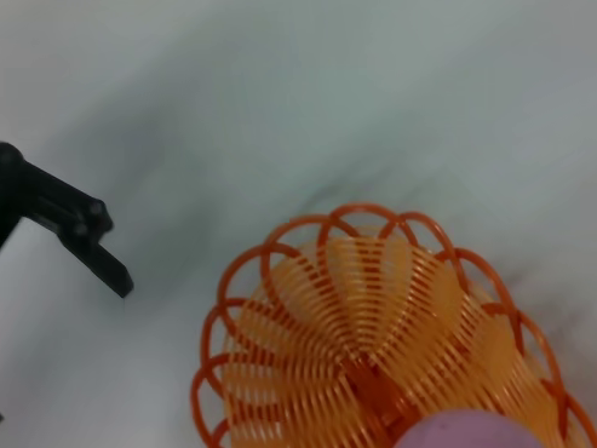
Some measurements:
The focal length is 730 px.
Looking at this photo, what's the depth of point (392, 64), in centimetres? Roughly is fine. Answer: Approx. 39 centimetres
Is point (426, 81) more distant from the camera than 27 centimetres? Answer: Yes
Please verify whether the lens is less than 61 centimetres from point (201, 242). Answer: Yes
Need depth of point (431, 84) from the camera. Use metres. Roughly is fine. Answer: Approx. 0.37 metres
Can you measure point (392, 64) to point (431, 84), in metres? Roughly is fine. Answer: Approx. 0.03 metres
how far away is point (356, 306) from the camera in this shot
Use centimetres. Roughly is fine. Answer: Approx. 31 centimetres
